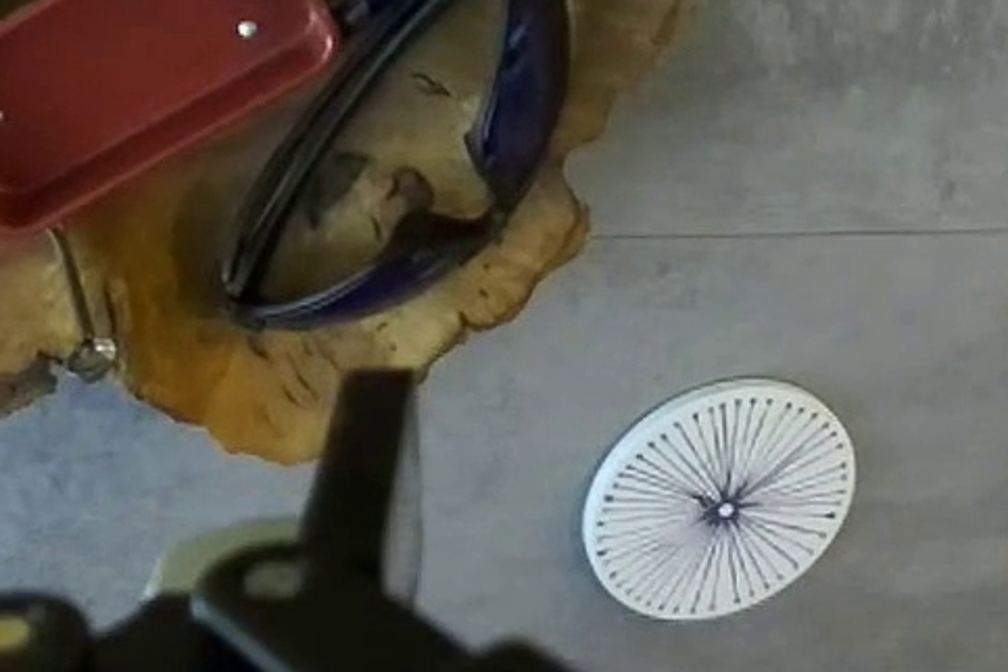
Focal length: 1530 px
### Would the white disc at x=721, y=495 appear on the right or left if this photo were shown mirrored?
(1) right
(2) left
(2)

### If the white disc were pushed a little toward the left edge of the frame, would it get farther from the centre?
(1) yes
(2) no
(2)

